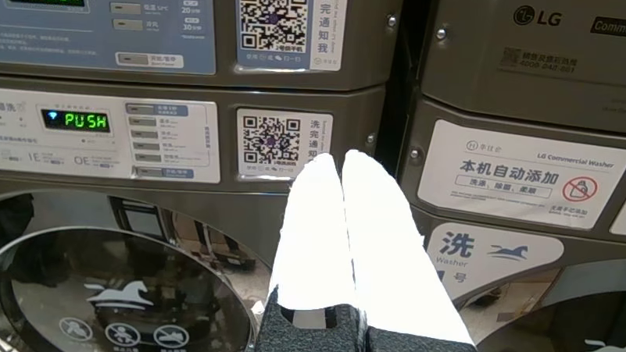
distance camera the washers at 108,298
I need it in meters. 0.753 meters or so.
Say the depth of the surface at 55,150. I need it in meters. Its depth is about 0.568 meters.
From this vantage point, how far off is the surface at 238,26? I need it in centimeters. It's about 48.8 centimeters away.
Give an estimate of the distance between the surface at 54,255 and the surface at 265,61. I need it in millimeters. Approximately 435 millimeters.
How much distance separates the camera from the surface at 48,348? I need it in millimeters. 837 millimeters, roughly.
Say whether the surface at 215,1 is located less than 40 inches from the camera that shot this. Yes
